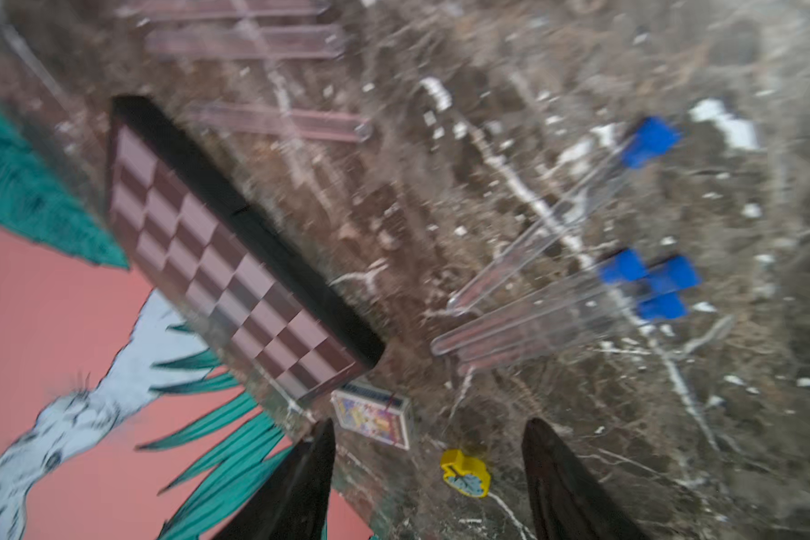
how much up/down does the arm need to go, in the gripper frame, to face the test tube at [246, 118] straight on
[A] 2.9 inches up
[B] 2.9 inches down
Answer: [A] 2.9 inches up
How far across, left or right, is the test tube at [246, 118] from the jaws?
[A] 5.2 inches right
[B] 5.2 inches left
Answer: [B] 5.2 inches left
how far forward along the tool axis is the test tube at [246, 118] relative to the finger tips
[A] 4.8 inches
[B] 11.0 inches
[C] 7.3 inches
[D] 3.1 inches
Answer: [C] 7.3 inches
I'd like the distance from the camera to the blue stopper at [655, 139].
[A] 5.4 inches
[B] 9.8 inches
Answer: [A] 5.4 inches
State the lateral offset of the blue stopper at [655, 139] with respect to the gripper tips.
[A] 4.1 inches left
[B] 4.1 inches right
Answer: [B] 4.1 inches right
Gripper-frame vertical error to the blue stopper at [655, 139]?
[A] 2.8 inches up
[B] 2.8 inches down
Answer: [A] 2.8 inches up
